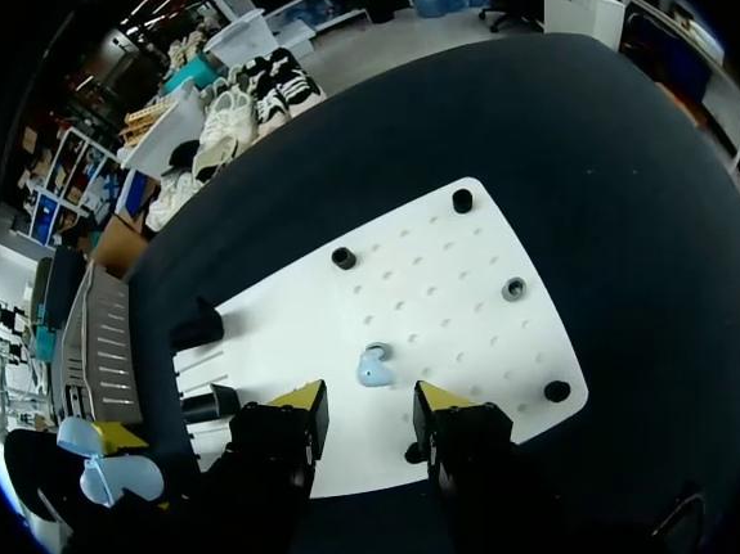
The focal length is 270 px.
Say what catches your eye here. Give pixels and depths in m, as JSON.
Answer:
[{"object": "board", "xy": [444, 282], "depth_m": 0.147}, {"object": "light blue earbud", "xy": [375, 364], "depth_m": 0.116}]

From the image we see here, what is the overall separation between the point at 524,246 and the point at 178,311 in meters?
0.311

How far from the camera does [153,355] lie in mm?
232

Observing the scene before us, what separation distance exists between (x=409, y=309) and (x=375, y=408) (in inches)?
2.34

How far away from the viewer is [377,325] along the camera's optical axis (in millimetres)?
152

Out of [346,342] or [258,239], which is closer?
[346,342]

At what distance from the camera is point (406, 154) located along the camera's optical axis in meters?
0.192

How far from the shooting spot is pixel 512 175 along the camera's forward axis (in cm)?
15.9

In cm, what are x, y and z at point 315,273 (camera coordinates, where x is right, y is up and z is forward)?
(-3.5, 0.3, 17.6)

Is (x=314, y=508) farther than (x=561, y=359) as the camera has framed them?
Yes

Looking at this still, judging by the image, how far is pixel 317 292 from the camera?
171 mm

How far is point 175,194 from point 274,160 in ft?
2.287

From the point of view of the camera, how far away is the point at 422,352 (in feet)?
0.458

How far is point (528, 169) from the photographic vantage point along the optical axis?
6.18 inches

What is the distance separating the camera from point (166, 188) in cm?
69.4

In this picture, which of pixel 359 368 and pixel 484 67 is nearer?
pixel 359 368

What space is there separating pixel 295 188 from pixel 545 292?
203mm

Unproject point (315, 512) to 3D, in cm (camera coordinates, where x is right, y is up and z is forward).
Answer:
(-3.8, -16.4, 13.4)
